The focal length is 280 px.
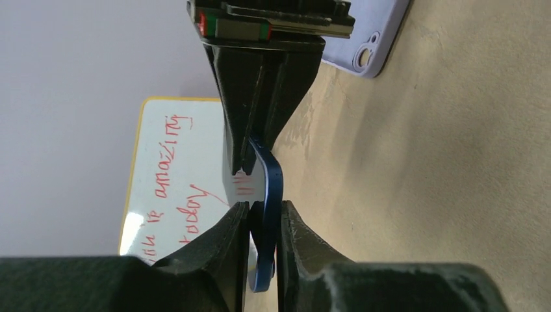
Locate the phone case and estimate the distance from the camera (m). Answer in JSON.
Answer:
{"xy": [371, 39], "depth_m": 0.237}

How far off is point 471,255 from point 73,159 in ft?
2.42

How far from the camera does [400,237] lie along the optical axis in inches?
7.01

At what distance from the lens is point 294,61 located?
135 mm

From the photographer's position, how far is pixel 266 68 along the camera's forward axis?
0.14 meters

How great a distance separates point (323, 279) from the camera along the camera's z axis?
33mm

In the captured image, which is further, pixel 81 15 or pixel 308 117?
pixel 81 15

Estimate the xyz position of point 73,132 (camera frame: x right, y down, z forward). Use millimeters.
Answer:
(-449, -56, 600)

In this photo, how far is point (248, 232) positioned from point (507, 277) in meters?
0.11

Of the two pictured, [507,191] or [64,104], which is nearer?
[507,191]

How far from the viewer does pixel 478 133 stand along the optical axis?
139 mm

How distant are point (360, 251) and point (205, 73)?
1.750 ft

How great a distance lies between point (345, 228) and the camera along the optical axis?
0.783 feet

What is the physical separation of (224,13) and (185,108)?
45.6 centimetres

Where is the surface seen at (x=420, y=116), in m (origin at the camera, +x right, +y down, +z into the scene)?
(0.090, -0.027, 0.177)

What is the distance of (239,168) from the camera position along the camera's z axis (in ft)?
0.55

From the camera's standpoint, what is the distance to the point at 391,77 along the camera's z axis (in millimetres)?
211

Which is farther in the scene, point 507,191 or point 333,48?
point 333,48
